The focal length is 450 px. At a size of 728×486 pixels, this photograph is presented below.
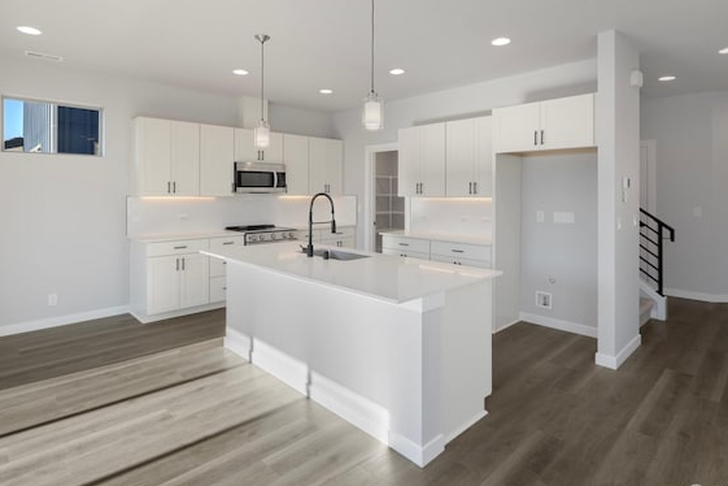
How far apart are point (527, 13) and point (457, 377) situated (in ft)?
8.57

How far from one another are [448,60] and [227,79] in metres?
2.56

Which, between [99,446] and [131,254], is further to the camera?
[131,254]

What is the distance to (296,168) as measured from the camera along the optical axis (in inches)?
256

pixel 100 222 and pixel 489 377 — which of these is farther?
pixel 100 222

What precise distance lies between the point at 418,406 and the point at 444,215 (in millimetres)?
3662

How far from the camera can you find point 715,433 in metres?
2.68

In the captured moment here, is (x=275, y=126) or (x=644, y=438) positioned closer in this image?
(x=644, y=438)

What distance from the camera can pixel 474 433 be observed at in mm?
2695

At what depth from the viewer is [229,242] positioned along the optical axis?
18.4ft

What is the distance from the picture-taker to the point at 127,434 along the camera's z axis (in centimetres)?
270

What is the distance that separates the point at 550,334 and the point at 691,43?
291 cm

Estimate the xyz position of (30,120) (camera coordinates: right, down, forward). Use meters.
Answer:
(-3.48, -1.28, 4.70)

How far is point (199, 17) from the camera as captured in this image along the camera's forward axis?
11.1 ft

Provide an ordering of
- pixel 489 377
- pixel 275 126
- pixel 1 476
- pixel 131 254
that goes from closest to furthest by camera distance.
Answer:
pixel 1 476
pixel 489 377
pixel 131 254
pixel 275 126

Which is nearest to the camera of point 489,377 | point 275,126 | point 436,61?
point 489,377

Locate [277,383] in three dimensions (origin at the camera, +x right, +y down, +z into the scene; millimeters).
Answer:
(-657, 1065, 3407)

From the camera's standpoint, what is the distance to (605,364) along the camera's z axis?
372 cm

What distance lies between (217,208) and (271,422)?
3802mm

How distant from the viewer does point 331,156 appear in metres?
6.94

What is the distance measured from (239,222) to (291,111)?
6.27ft

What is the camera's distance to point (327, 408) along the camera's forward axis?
3.00 m

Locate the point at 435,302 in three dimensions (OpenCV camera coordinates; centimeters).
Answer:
(38, 32, 240)
